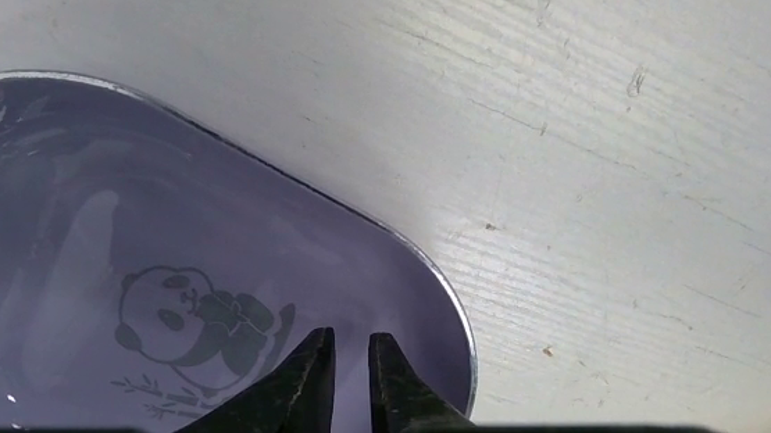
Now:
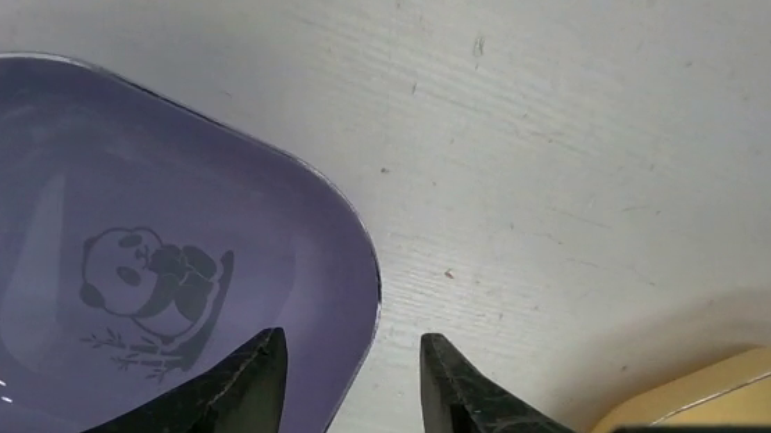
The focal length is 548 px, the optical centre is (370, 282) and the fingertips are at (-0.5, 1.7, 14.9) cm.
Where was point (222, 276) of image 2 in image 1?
[280, 331]
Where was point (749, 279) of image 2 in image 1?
out of view
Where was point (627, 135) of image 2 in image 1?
out of view
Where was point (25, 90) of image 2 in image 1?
[55, 112]
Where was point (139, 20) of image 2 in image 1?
[210, 24]
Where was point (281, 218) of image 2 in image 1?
[356, 274]
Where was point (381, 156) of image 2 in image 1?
[488, 209]
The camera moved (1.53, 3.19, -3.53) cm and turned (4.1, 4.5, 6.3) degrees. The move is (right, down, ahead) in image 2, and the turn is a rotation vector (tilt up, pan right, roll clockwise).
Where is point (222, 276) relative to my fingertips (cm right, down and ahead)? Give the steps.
Same point in image 1: (280, 331)
Lens distortion: small
Without the rotation = (280, 331) rotated by (-4.1, -4.5, -6.3) degrees = (242, 384)
Disparity in y = 384 − 276 = 108 px
Pixels from centre = 384 − 282 = 102 px
Depth = (focal length × move down − pixels from centre × move ahead) ÷ disparity = (548 × 3.19 − 102 × (-3.53)) ÷ 108 = (1748.12 − (-360.06)) ÷ 108 = 2108.18 ÷ 108 = 19.5 cm
Right of the camera = (x − centre x) × depth ÷ focal length = (222 − 370) × 19.5 ÷ 548 = -5.3 cm
Down from the camera = (y − centre y) × depth ÷ focal length = (276 − 282) × 19.5 ÷ 548 = -0.2 cm
Offset = (right, down, depth) − fingertips = (-5.3, -0.2, 19.5) − (-0.5, 1.7, 14.9) = (-4.8, -1.9, 4.6) cm
Between the fingers? no
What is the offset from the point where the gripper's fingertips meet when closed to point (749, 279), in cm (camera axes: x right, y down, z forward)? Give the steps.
Same point in image 1: out of view, so can't triangulate
Depth ≈ 23.2 cm
Right of the camera ≈ 16.3 cm
Down from the camera ≈ -0.1 cm
Offset = (right, down, depth) − fingertips = (16.3, -0.1, 23.2) − (-0.5, 1.7, 14.9) = (16.8, -1.8, 8.3) cm
Between the fingers? no
